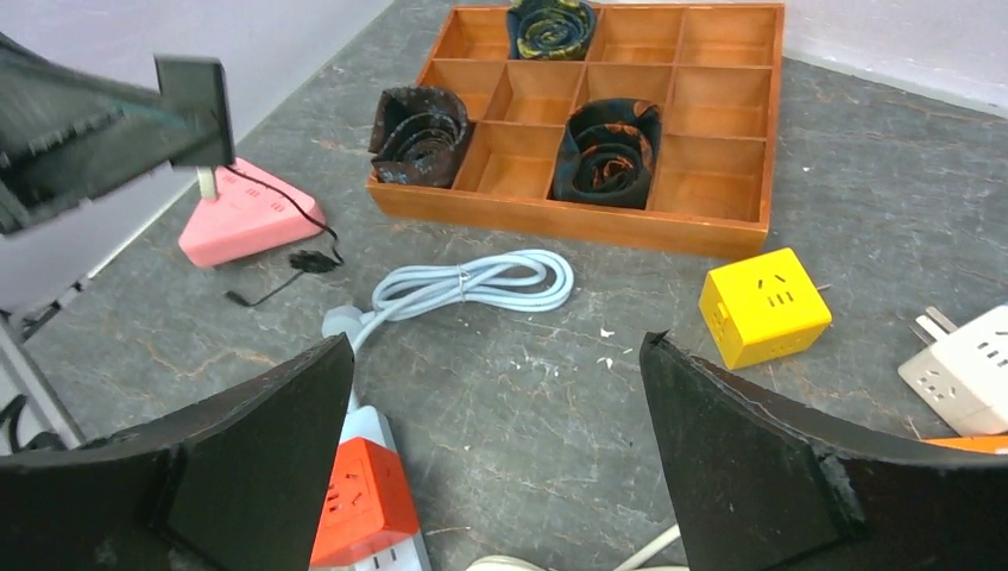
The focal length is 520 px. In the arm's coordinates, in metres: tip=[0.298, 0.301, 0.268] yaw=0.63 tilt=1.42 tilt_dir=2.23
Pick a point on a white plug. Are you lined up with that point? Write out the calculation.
White plug: at (953, 374)
Where the gripper would land if it went straight down: (572, 486)
Offset right in the image ≈ 0.238 m
Offset up in the image ≈ 0.048 m
Image right, in the arm's axes = (cos(yaw), sin(yaw)) = (cos(0.63), sin(0.63)) = (0.808, 0.589)
Image up, in the arm's axes = (-sin(yaw), cos(yaw)) = (-0.589, 0.808)
Move = offset right × image right + offset up × image up = 0.238 × (0.808, 0.589) + 0.048 × (-0.589, 0.808) = (0.164, 0.179) m
Target = tip + move = (0.298, 0.301) + (0.164, 0.179) = (0.462, 0.480) m
Length of the move = √(0.164² + 0.179²) = 0.243 m
Lined up (within 0.02 m)? 0.243 ≥ 0.02, so no
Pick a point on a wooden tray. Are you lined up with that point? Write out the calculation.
Wooden tray: at (673, 68)
Where the gripper would land if it went straight down: (572, 486)
Offset right in the image ≈ 0.122 m
Offset up in the image ≈ 0.348 m
Image right, in the arm's axes = (cos(yaw), sin(yaw)) = (cos(0.63), sin(0.63)) = (0.808, 0.589)
Image up, in the arm's axes = (-sin(yaw), cos(yaw)) = (-0.589, 0.808)
Move = offset right × image right + offset up × image up = 0.122 × (0.808, 0.589) + 0.348 × (-0.589, 0.808) = (-0.106, 0.353) m
Target = tip + move = (0.298, 0.301) + (-0.106, 0.353) = (0.192, 0.654) m
Length of the move = √((-0.106)² + 0.353²) = 0.369 m
Lined up (within 0.02 m)? 0.369 ≥ 0.02, so no
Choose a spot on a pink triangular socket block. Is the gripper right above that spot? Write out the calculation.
Pink triangular socket block: at (246, 223)
Where the gripper would land if it went straight down: (572, 486)
Offset right in the image ≈ -0.295 m
Offset up in the image ≈ 0.245 m
Image right, in the arm's axes = (cos(yaw), sin(yaw)) = (cos(0.63), sin(0.63)) = (0.808, 0.589)
Image up, in the arm's axes = (-sin(yaw), cos(yaw)) = (-0.589, 0.808)
Move = offset right × image right + offset up × image up = -0.295 × (0.808, 0.589) + 0.245 × (-0.589, 0.808) = (-0.383, 0.024) m
Target = tip + move = (0.298, 0.301) + (-0.383, 0.024) = (-0.085, 0.325) m
Length of the move = √((-0.383)² + 0.024²) = 0.384 m
Lined up (within 0.02 m)? 0.384 ≥ 0.02, so no
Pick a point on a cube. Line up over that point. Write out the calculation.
Cube: at (764, 309)
Where the gripper would land if it went straight down: (572, 486)
Offset right in the image ≈ 0.139 m
Offset up in the image ≈ 0.095 m
Image right, in the arm's axes = (cos(yaw), sin(yaw)) = (cos(0.63), sin(0.63)) = (0.808, 0.589)
Image up, in the arm's axes = (-sin(yaw), cos(yaw)) = (-0.589, 0.808)
Move = offset right × image right + offset up × image up = 0.139 × (0.808, 0.589) + 0.095 × (-0.589, 0.808) = (0.056, 0.159) m
Target = tip + move = (0.298, 0.301) + (0.056, 0.159) = (0.354, 0.460) m
Length of the move = √(0.056² + 0.159²) = 0.169 m
Lined up before moving (within 0.02 m)? 0.169 ≥ 0.02, so no
